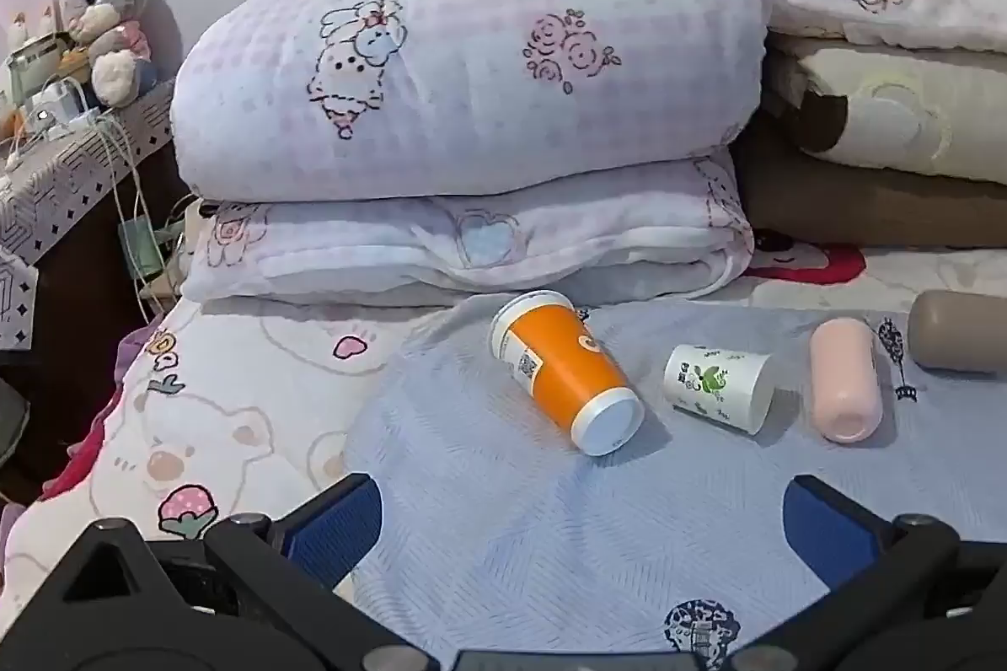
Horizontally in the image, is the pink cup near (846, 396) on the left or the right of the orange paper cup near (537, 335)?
right

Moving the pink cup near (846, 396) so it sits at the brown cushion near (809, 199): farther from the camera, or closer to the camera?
farther

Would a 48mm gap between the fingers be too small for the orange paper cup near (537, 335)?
yep

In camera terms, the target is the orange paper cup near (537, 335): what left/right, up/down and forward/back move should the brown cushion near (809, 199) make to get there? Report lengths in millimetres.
left 310, down 161, back 188

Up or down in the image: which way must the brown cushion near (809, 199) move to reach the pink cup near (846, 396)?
down

